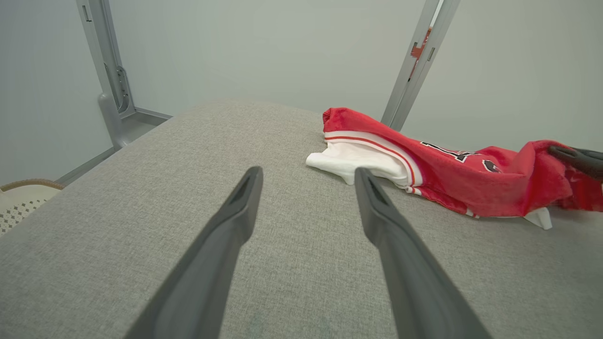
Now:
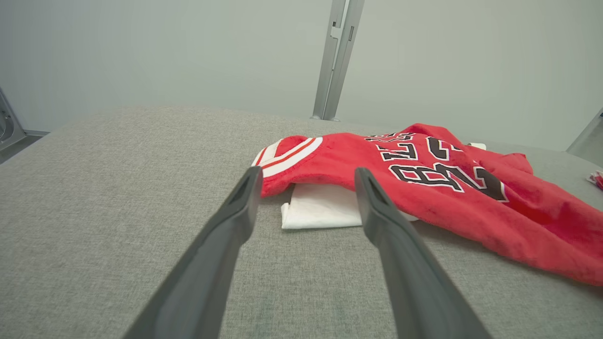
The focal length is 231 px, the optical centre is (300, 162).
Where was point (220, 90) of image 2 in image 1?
[299, 94]
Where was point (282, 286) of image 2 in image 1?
[376, 252]
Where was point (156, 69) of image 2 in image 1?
[249, 70]
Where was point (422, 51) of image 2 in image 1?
[505, 76]
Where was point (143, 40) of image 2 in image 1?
[244, 45]
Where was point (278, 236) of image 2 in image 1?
hidden
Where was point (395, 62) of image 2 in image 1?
[474, 85]
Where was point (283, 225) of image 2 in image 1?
hidden
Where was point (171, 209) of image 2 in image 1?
[288, 181]
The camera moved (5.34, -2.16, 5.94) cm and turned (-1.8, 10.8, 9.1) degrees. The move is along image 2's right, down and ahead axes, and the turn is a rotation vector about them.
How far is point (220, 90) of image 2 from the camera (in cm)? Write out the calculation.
In image 1: (299, 94)
Lens distortion: small
Corrected for the turn = (299, 94) rotated by (1.8, -10.8, -9.1) degrees = (243, 89)
Parallax in x = 243 - 220 = 23 px
Pixels from centre = 243 - 300 = -57 px
Depth = (focal length * move right - pixels from centre * move ahead) / parallax = (231 * 5.34 - (-57) * 5.94) / 23 = (1233.54 - (-338.58)) / 23 = 1572.12 / 23 = 68.4 cm
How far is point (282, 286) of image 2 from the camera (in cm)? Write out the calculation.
In image 1: (376, 252)
Lens distortion: small
Corrected for the turn = (376, 252) rotated by (1.8, -10.8, -9.1) degrees = (341, 231)
Parallax in x = 341 - 282 = 59 px
Pixels from centre = 341 - 300 = 41 px
Depth = (focal length * move right - pixels from centre * move ahead) / parallax = (231 * 5.34 - 41 * 5.94) / 59 = (1233.54 - 243.54) / 59 = 990 / 59 = 16.8 cm
